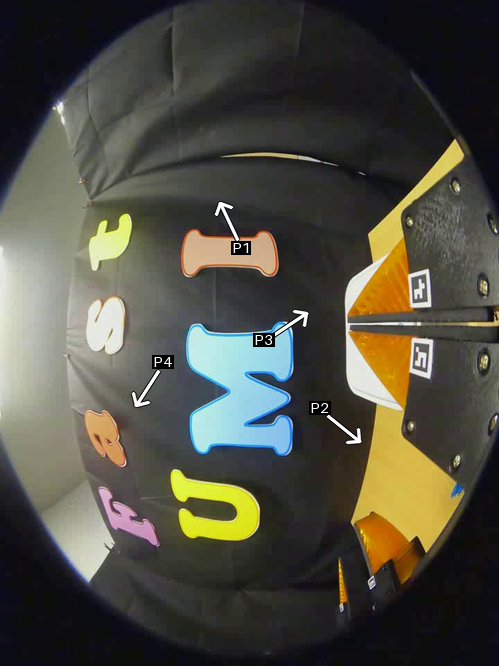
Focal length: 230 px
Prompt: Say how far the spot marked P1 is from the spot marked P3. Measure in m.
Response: 0.452 metres.

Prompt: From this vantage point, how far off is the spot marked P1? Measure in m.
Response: 0.610 metres.

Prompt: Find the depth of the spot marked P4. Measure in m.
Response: 0.578 metres.

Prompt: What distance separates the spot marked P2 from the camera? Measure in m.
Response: 0.557 metres.

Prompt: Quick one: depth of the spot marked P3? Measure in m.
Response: 0.575 metres.

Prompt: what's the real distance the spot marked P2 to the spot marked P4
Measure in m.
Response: 0.799 metres.

